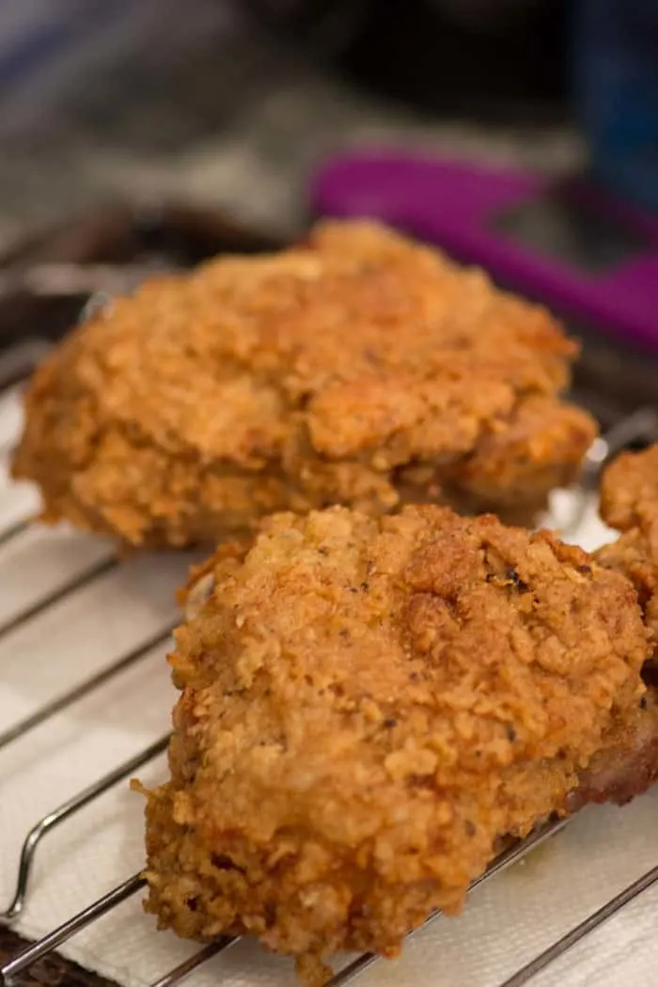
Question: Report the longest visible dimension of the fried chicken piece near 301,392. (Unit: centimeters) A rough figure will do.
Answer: 12 centimeters

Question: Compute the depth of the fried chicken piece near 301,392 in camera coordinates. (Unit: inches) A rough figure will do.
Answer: 16 inches

